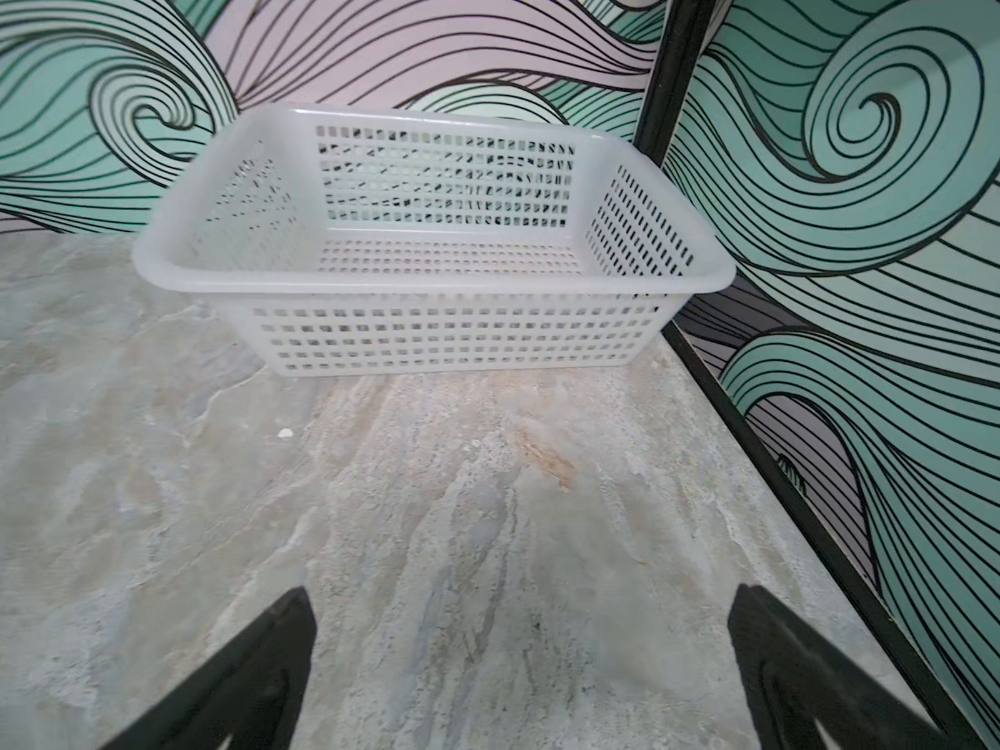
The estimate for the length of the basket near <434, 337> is 13.7 in.
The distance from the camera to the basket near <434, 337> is 11.1 in.
